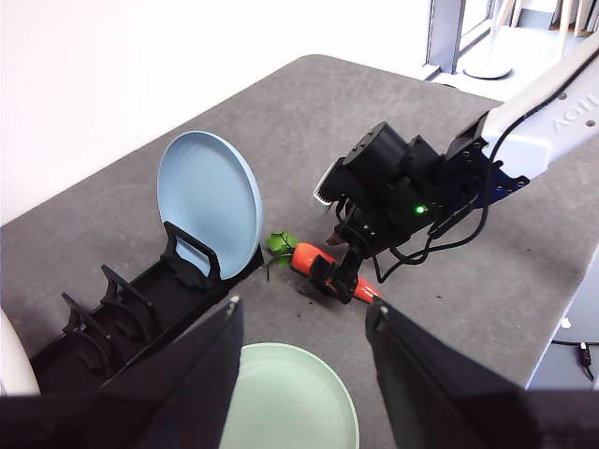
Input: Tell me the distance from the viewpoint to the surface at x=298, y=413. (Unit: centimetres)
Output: 45.6 cm
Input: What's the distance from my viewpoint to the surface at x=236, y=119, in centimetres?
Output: 92.9 cm
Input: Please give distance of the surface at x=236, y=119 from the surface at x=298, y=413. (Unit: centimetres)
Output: 65.7 cm
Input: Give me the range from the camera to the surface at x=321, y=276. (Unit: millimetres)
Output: 541 mm
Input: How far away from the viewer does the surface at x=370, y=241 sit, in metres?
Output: 0.474 m
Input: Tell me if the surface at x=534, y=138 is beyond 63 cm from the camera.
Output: No
